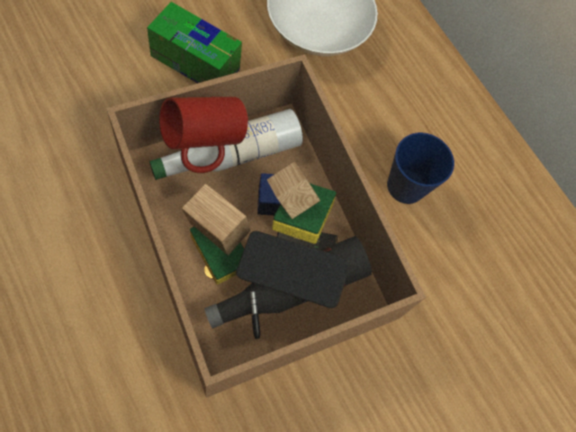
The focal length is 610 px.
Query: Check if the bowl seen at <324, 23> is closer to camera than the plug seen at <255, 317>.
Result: no
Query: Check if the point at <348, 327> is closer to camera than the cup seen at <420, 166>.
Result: yes
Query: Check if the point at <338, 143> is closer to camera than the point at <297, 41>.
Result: yes
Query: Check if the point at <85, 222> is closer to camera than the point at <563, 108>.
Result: yes
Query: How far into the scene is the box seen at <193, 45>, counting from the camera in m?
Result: 0.954 m
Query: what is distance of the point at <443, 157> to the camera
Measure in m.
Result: 0.930 m
